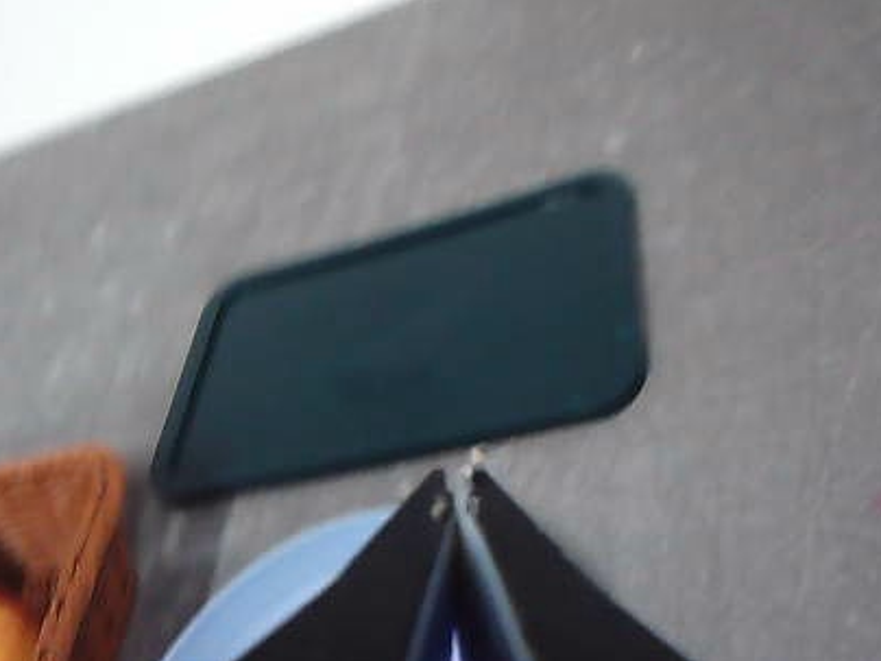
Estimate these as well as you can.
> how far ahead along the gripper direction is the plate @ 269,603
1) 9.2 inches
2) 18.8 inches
1)
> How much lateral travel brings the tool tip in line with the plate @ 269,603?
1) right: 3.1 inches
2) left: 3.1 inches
2)
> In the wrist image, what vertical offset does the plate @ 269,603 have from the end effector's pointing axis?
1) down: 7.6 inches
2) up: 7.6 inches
1)
